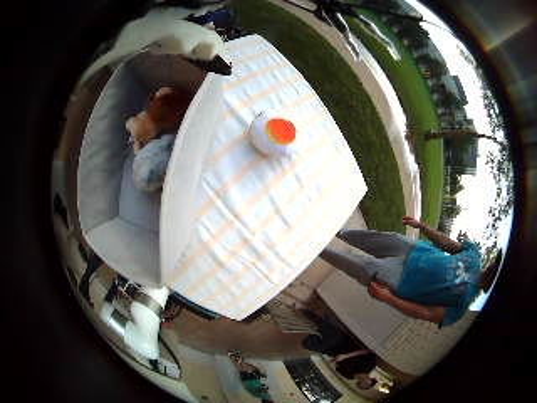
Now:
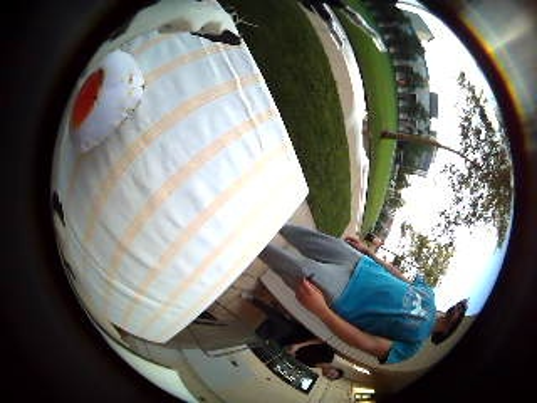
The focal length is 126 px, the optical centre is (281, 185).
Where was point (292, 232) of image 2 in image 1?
[352, 236]
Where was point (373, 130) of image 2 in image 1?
[415, 133]
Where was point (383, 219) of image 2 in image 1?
[441, 231]
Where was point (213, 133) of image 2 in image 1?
[325, 157]
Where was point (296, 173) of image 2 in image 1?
[358, 176]
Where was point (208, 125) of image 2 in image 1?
[322, 154]
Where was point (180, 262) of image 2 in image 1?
[305, 223]
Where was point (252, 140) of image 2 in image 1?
[338, 159]
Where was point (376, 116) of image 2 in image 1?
[415, 118]
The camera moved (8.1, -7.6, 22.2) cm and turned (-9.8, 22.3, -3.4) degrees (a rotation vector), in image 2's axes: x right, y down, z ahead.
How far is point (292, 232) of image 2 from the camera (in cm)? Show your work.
Same point in image 1: (352, 236)
Lens distortion: too large to triangulate
Estimated depth ≈ 86.7 cm
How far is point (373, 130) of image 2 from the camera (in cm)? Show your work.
Same point in image 1: (415, 133)
Lens distortion: too large to triangulate
Estimated depth ≈ 324.0 cm
